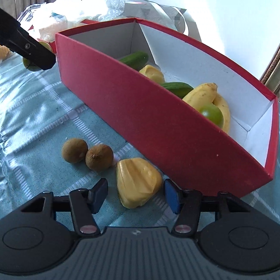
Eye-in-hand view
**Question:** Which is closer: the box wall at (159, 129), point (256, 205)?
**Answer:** The box wall at (159, 129).

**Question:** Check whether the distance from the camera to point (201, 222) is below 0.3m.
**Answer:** Yes.

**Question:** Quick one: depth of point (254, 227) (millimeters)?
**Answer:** 48mm.

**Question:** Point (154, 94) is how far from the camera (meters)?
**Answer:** 0.123m.

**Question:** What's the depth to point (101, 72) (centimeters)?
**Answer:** 15.4cm.

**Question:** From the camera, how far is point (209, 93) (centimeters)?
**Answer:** 21.0cm.

